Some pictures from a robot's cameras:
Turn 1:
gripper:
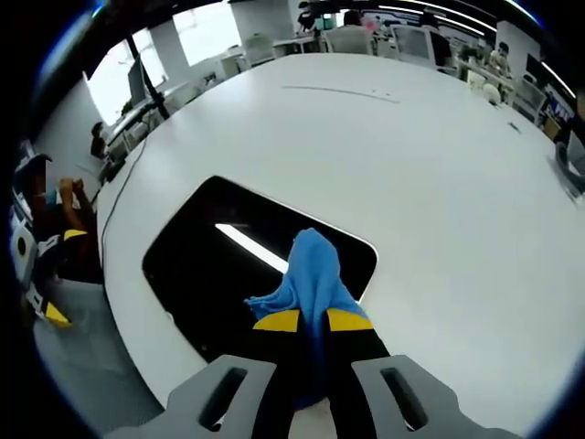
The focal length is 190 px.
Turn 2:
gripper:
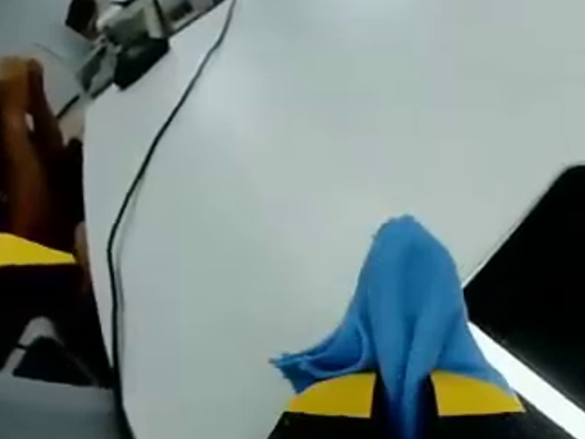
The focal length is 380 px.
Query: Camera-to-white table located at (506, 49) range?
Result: Approximately 20 centimetres
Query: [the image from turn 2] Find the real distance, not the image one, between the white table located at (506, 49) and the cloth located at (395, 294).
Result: Approximately 20 centimetres
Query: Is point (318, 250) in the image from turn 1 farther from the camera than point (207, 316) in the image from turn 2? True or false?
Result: False
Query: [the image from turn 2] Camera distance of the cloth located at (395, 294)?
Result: Approximately 11 centimetres
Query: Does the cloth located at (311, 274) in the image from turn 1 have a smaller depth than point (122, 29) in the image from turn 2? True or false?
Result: True
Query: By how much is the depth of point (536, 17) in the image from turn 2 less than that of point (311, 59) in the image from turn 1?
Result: 42 centimetres
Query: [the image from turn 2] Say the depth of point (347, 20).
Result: Approximately 32 centimetres
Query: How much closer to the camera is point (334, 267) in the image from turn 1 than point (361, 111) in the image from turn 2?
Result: 11 centimetres
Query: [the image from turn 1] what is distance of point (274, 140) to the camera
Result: Approximately 25 centimetres
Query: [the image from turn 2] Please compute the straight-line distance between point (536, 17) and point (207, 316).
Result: Approximately 30 centimetres
